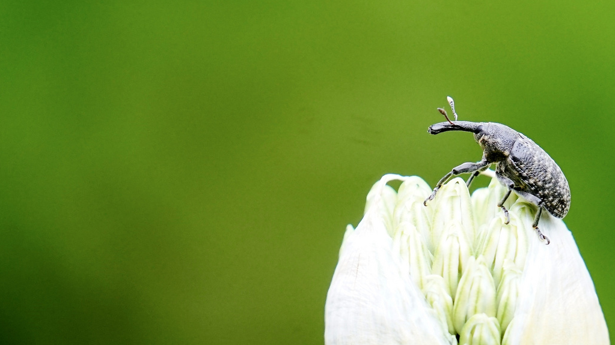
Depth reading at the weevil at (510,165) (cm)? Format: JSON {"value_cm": 10.1}
